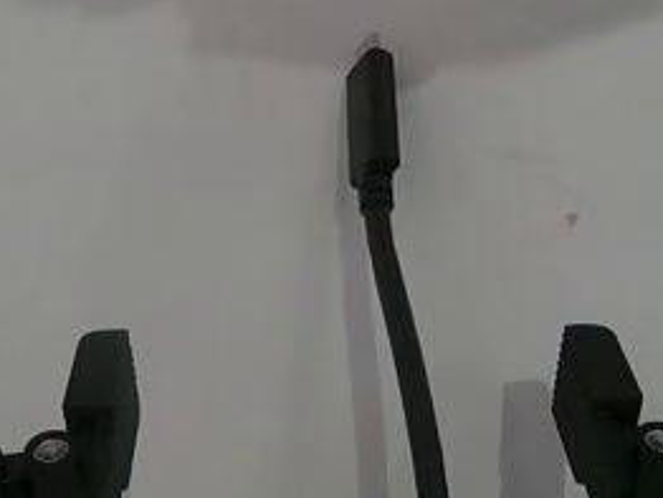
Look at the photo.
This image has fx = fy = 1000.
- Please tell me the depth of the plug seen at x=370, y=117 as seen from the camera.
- 22.0cm
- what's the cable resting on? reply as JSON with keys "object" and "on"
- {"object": "cable", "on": "white surface"}
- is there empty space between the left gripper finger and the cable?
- yes, there's a gap
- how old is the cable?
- can't tell from a photo
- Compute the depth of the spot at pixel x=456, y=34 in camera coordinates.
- 23.7cm
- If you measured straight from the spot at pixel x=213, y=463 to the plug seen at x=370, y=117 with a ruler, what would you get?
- 8.8cm
